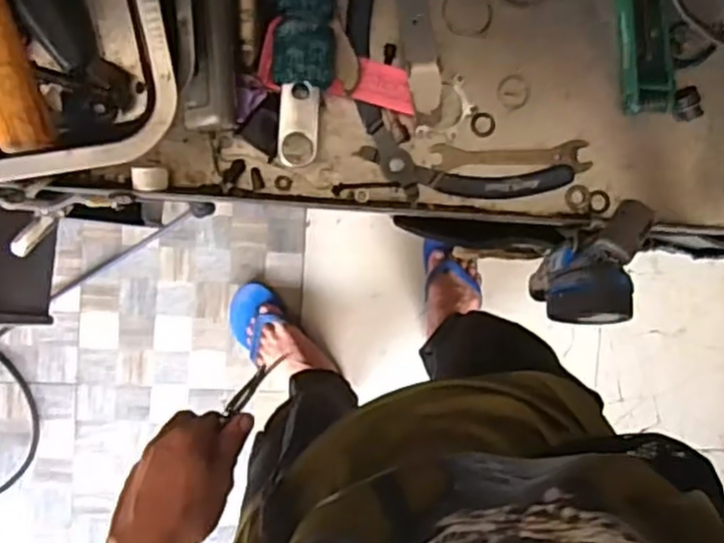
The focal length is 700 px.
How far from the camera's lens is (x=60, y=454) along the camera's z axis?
135.1 centimetres

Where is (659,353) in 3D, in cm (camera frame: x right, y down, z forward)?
(61.9, 16.9, 138.7)

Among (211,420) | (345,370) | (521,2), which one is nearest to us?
(521,2)

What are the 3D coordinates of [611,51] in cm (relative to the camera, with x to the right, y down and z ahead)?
(18.6, -16.4, 49.4)

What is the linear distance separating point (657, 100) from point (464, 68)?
0.145m

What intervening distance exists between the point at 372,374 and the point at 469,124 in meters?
0.896

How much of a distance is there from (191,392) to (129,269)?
25.0cm

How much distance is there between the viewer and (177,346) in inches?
53.15

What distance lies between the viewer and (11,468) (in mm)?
1351

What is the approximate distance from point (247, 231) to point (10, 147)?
36.03 inches

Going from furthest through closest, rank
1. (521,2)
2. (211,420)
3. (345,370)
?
(345,370), (211,420), (521,2)

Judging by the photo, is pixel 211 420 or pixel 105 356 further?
pixel 105 356

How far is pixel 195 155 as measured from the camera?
1.653ft

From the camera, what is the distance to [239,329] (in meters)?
1.333

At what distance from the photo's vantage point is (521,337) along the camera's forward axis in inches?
32.99

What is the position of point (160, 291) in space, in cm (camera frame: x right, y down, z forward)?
(-35.7, 3.3, 133.8)

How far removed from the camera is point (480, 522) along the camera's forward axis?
0.349 m

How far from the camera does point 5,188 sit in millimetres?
463

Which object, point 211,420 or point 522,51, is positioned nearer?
point 522,51

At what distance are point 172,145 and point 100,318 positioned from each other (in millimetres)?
920

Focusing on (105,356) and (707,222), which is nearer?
(707,222)

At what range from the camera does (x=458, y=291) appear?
1287mm

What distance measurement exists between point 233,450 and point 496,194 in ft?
0.930
